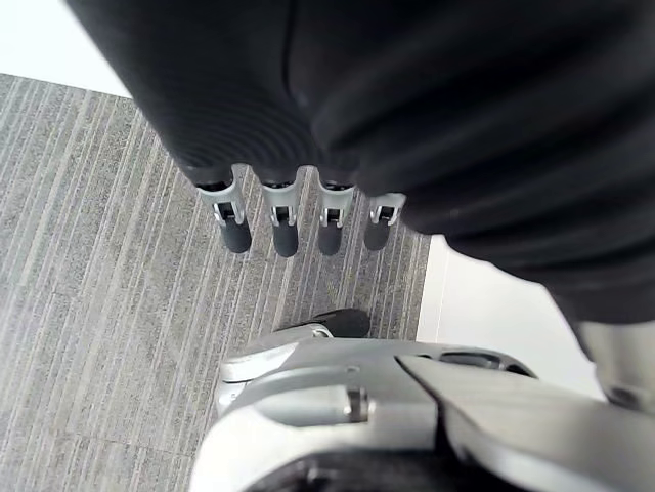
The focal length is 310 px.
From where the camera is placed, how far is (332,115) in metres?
0.064

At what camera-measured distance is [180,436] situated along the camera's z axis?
0.487m

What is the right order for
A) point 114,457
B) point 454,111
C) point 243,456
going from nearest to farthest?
point 454,111 < point 243,456 < point 114,457

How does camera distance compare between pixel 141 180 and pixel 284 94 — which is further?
pixel 141 180

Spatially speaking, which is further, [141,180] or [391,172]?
[141,180]

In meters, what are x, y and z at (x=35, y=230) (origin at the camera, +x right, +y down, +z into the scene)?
(-0.503, -0.041, 0.514)

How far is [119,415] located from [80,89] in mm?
574

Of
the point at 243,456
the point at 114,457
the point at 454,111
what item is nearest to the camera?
the point at 454,111

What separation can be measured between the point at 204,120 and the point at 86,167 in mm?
636

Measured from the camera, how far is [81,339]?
49.7 cm

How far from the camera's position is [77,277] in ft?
1.677

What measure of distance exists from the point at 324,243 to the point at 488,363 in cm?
11.1

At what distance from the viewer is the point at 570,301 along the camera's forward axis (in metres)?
0.077

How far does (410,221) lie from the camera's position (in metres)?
0.086

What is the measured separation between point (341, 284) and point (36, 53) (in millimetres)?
698

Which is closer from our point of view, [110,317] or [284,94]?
[284,94]

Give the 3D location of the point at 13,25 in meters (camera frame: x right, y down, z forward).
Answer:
(-0.539, -0.382, 0.496)

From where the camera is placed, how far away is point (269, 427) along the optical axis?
9.1 centimetres

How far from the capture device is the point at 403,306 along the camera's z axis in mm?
562

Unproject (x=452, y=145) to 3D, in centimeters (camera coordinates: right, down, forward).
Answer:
(2.2, -2.1, 6.0)

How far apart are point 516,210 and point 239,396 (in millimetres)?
96

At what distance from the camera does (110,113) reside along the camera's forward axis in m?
0.566

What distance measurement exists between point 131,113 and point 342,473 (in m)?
0.700
